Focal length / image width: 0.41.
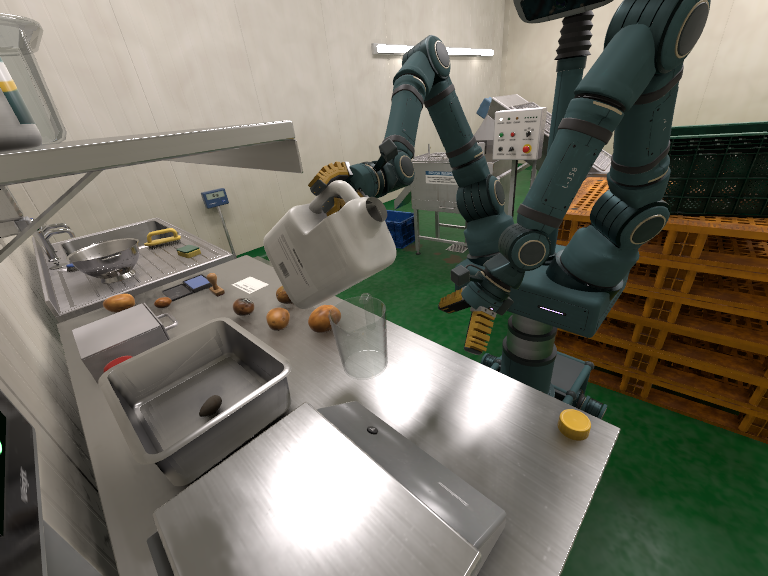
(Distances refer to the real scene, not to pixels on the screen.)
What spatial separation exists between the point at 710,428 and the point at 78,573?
215.8cm

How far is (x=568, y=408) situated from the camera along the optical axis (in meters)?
0.61

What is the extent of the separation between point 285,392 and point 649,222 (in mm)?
795

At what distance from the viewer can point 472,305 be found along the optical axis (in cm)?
59.3

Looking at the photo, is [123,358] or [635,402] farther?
[635,402]

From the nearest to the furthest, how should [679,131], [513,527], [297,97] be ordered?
1. [513,527]
2. [679,131]
3. [297,97]

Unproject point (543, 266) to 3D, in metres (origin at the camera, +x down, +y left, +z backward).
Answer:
(-0.059, -0.437, -0.918)

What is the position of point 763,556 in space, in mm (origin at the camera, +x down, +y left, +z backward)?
(881, -1245, -1099)

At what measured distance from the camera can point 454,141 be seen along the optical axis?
0.86m

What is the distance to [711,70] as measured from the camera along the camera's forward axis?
15.058 ft

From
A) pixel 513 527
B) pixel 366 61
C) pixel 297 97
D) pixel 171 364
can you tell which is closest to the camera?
pixel 513 527

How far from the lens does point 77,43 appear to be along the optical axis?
244.9 cm

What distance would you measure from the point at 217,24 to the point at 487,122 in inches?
101.53

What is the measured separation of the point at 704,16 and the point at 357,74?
447.6cm

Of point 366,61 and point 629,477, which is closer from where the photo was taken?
point 629,477

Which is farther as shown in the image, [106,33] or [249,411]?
[106,33]

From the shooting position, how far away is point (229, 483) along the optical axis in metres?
0.43

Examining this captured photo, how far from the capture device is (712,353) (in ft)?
4.84

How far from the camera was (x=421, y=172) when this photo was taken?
10.138ft

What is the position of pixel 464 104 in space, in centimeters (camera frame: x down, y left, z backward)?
(-322.4, -141.4, -588.9)

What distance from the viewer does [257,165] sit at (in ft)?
0.90

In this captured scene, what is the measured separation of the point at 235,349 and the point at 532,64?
7307mm

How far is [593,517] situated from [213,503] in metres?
1.42
